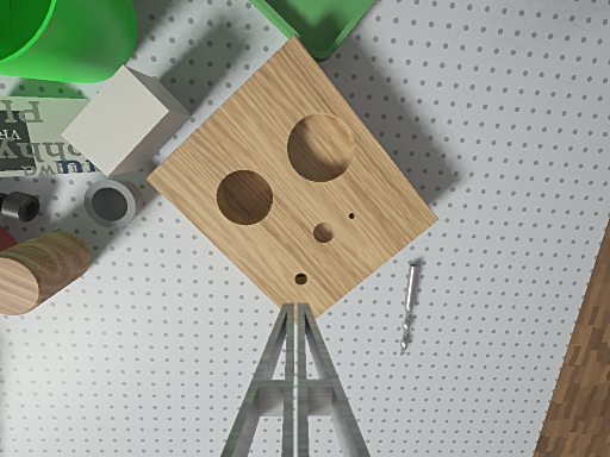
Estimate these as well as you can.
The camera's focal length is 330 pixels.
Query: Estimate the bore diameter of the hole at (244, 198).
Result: 3 cm.
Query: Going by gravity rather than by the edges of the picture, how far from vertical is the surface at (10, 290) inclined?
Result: 90°.
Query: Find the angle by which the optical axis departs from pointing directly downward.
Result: 16°.
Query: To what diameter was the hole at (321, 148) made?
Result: 4 cm.
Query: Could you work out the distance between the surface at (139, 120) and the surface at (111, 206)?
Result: 8 cm.
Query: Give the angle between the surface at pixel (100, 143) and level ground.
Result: 0°.
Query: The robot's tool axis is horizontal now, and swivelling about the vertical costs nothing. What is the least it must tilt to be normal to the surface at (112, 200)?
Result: 90°.
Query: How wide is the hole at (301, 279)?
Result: 1 cm.
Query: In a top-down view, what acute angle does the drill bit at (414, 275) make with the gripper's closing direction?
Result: 89°.
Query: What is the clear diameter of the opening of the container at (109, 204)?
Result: 2 cm.
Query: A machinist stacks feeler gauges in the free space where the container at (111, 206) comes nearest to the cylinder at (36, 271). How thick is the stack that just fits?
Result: 3 cm.
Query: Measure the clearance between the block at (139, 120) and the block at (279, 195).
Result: 1 cm.
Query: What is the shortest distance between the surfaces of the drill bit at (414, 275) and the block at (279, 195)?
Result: 3 cm.
